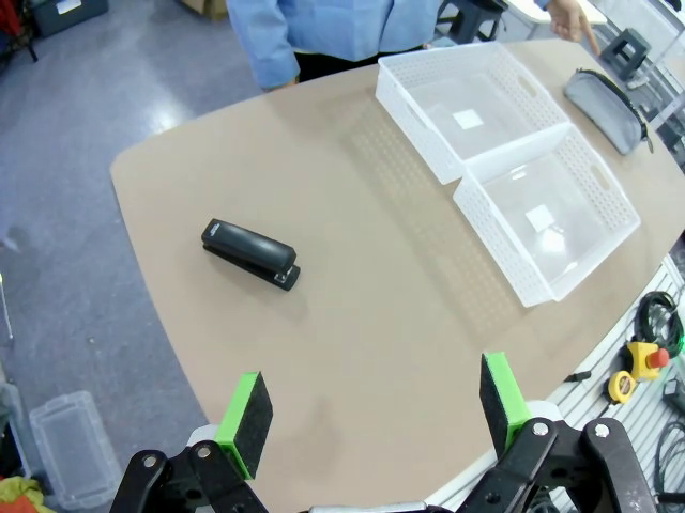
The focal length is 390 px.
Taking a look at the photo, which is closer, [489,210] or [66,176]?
[489,210]

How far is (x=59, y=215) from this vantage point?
135.8cm

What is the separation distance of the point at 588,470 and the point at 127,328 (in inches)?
58.16

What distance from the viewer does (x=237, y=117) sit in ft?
1.759

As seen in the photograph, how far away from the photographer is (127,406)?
1159mm

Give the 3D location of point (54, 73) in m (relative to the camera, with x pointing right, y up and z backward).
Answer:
(-1.699, 1.112, -1.615)

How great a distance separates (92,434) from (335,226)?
48.94 inches

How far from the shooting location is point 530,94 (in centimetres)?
61.2

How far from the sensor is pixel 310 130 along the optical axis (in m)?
0.547

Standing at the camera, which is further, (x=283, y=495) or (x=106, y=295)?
(x=106, y=295)

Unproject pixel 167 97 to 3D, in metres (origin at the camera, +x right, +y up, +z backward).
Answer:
(-0.867, 0.811, -1.652)

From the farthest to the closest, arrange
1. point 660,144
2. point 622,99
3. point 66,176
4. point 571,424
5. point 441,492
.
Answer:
1. point 66,176
2. point 660,144
3. point 622,99
4. point 571,424
5. point 441,492

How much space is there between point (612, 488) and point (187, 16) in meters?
2.611

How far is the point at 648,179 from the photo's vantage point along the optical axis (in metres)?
0.686

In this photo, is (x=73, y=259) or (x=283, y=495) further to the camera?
(x=73, y=259)

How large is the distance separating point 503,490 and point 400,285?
1.366 ft

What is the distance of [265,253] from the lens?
0.406 metres

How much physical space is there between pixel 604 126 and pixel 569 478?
893mm

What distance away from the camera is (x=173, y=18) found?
1881 mm

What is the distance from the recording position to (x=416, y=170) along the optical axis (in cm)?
55.4

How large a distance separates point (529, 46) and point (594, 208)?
46.7 cm

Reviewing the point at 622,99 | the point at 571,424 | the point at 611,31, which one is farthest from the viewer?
the point at 611,31

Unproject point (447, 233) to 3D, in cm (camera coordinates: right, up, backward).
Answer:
(14.3, 4.1, -52.4)
